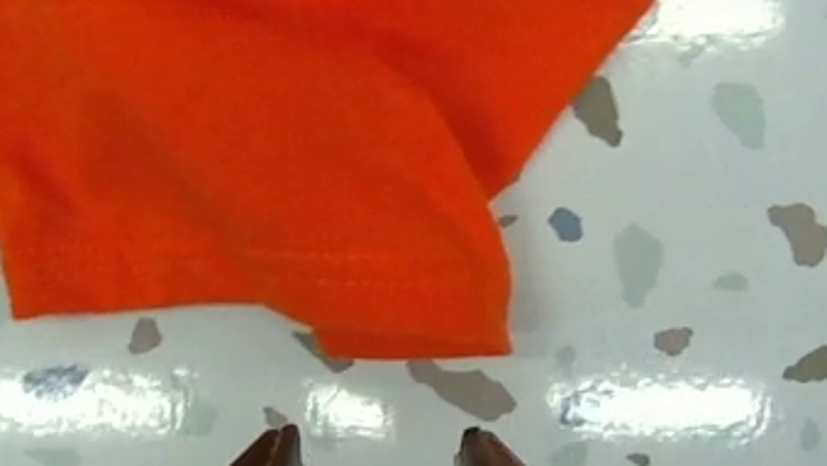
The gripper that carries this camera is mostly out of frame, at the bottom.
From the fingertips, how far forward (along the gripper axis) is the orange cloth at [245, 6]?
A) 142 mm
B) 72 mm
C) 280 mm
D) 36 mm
A
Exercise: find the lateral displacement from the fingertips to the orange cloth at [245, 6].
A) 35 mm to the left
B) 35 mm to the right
A
